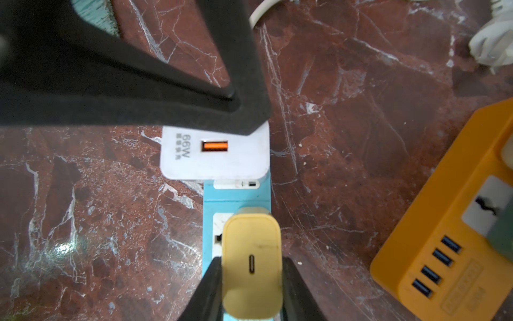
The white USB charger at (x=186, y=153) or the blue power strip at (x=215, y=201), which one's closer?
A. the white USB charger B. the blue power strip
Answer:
A
